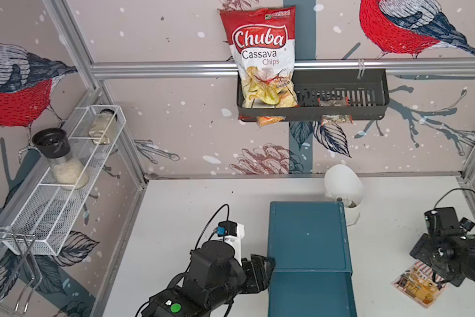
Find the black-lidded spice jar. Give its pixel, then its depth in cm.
(66, 172), 74.1 cm
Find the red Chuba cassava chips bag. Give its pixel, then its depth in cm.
(262, 41), 82.4 cm
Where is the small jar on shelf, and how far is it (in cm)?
(101, 132), 84.3 cm
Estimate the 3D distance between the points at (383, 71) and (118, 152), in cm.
86.5
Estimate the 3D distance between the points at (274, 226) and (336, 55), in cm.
52.5
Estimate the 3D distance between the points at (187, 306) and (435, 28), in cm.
90.9
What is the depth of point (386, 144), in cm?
120.2
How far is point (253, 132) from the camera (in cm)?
115.3
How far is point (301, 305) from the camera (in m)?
0.760
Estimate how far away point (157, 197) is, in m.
1.200
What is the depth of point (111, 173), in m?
1.090
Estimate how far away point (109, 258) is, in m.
1.072
